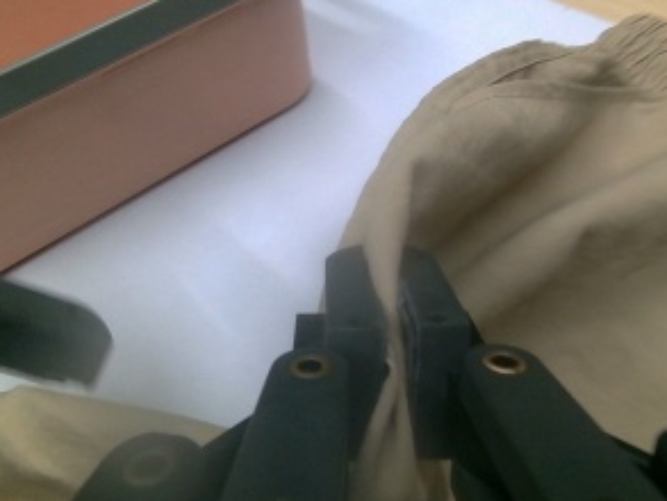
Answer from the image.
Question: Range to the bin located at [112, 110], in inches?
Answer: About 8.9 in.

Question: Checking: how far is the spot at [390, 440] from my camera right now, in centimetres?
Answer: About 8.0 cm.

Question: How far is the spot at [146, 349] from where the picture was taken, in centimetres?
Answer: About 20.8 cm.

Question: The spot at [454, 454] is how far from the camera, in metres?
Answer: About 0.077 m.

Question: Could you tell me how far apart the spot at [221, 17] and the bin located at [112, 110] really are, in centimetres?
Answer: About 6.6 cm.

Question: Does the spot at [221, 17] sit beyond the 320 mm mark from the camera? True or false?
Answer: False.

